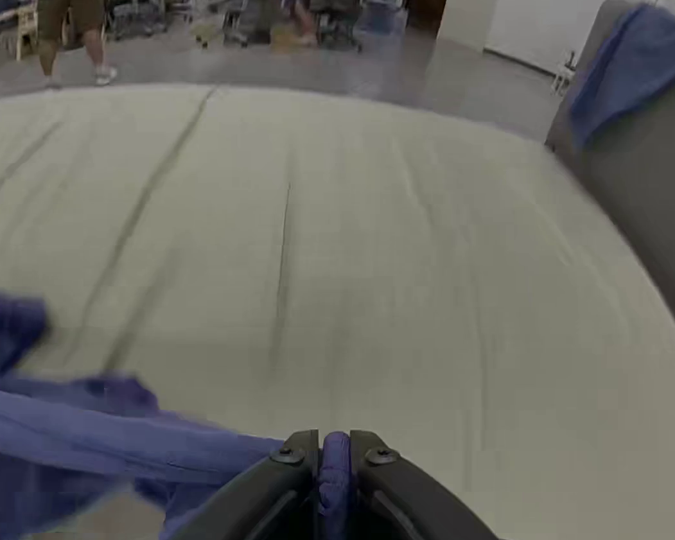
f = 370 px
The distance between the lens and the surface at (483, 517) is 24.7 cm.
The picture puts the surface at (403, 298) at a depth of 40.9 cm.
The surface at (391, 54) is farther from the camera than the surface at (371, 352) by 350.4 cm.
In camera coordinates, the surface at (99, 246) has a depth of 39.0 cm.
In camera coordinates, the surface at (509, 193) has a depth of 64.4 cm.
